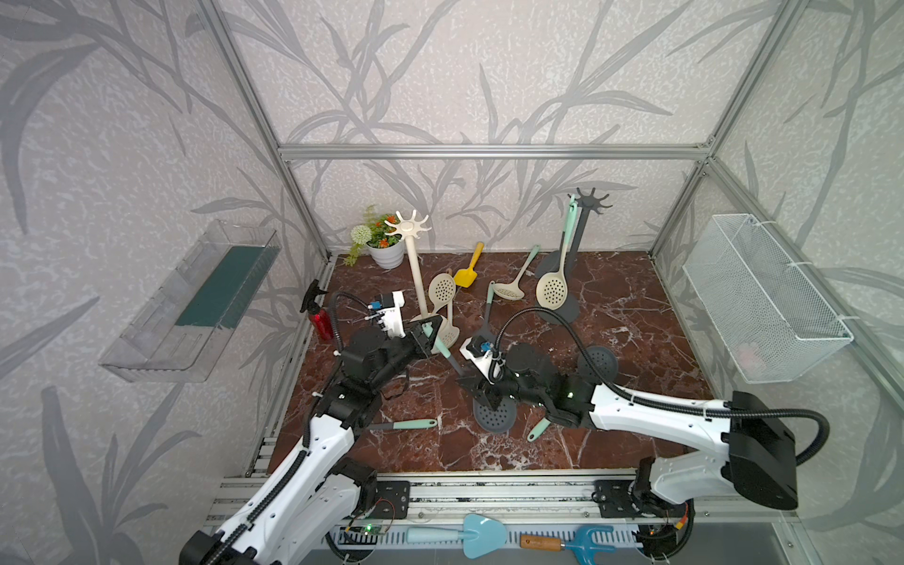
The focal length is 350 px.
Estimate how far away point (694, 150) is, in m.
0.95
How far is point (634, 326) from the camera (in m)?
1.04
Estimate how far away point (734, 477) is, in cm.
43.6
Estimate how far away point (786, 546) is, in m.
0.70
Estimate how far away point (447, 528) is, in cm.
72.1
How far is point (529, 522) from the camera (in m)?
0.73
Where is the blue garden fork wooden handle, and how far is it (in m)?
(543, 543), 0.684 m
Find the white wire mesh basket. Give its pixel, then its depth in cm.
(783, 332), 61.8 cm
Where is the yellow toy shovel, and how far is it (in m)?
(464, 278), 1.149 m
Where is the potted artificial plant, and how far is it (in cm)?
(384, 250), 109.1 cm
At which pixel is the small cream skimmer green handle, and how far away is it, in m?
(512, 290), 1.114 m
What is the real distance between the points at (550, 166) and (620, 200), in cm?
27.6
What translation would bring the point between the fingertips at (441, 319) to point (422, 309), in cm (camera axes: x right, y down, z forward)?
-6.8, -0.7, 18.1
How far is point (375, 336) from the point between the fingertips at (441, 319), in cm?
19.4
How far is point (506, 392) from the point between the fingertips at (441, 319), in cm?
20.5
